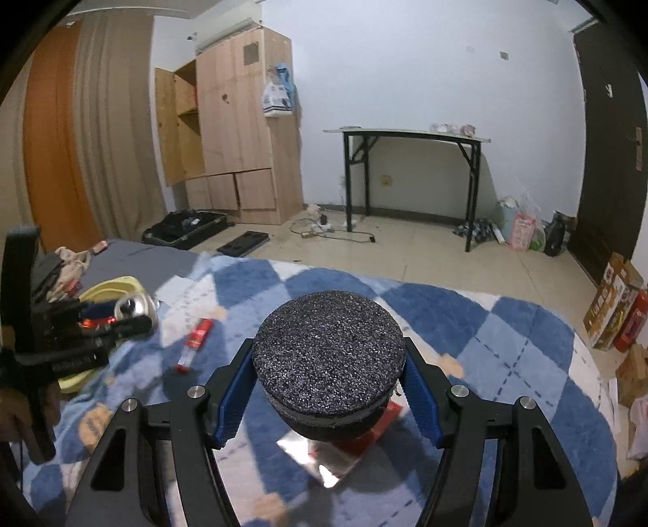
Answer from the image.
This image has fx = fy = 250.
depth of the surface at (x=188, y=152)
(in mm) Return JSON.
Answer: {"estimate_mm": 2002}
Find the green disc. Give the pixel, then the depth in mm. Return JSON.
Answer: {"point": null, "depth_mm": null}
